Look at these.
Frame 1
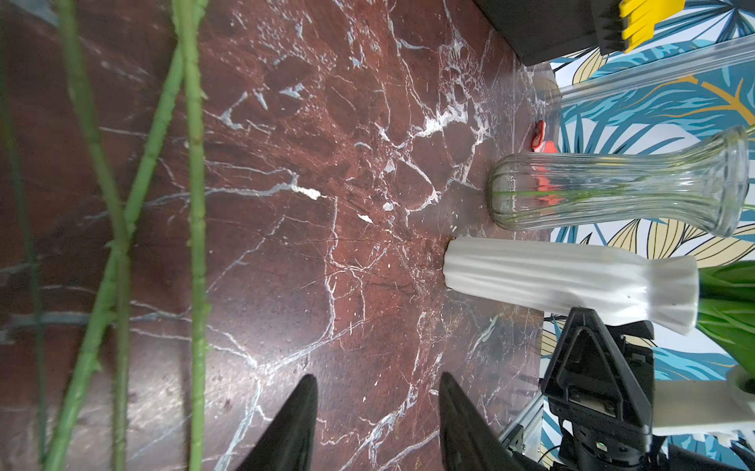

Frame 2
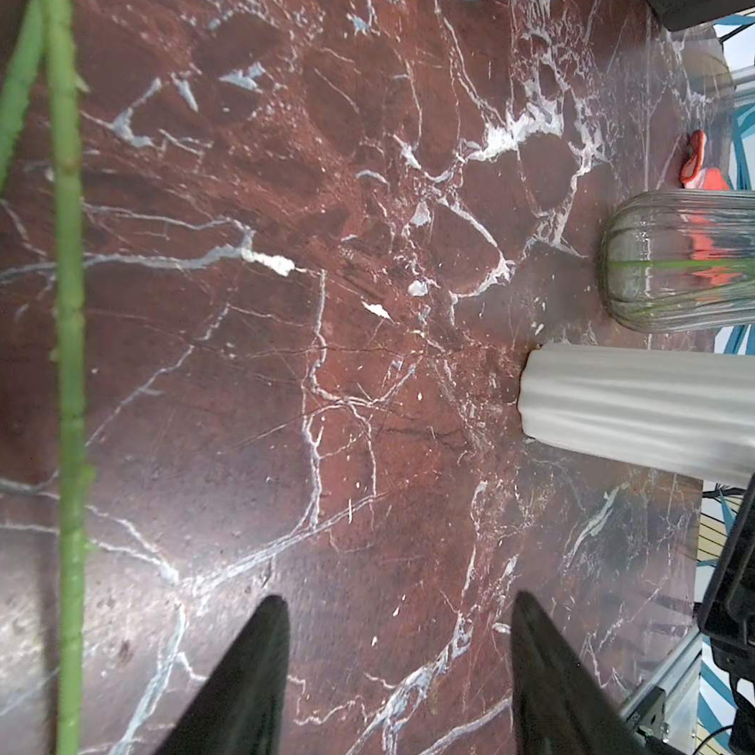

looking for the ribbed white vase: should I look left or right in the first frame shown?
right
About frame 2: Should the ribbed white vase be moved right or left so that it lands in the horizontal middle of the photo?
left
